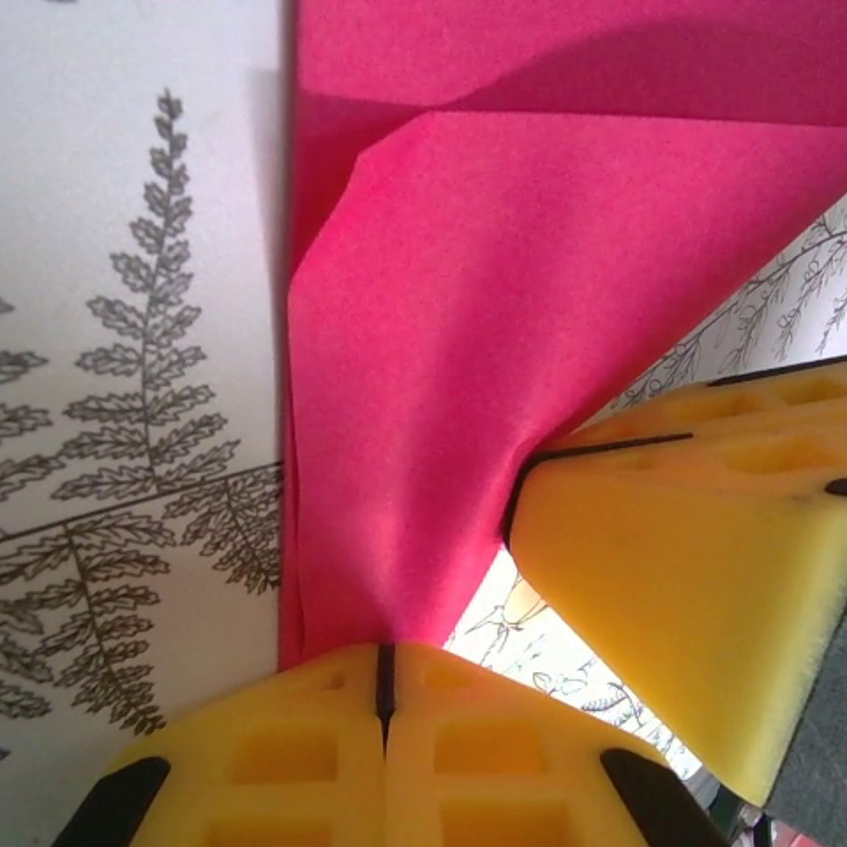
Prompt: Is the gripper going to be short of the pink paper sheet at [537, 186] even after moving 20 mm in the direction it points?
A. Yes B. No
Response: B.

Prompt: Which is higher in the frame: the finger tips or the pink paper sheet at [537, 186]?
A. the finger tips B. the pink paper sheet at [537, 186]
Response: B.

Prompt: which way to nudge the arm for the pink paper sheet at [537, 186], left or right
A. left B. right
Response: B.

